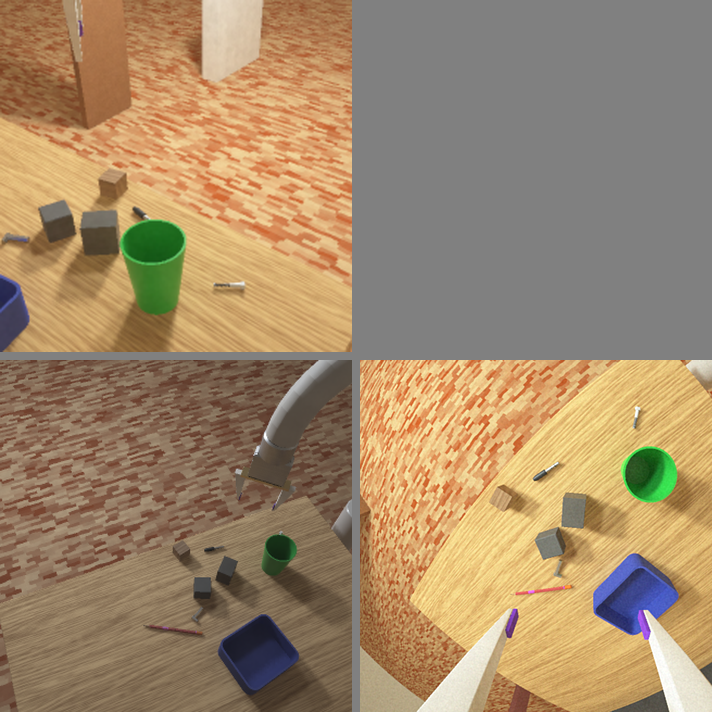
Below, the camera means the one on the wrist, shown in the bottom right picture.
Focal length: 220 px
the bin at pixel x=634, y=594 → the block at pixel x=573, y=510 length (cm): 25
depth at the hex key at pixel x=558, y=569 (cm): 46
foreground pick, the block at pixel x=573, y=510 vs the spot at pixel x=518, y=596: block at pixel x=573, y=510
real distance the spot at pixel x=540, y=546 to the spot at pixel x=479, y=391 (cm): 114
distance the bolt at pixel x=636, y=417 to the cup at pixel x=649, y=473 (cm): 11
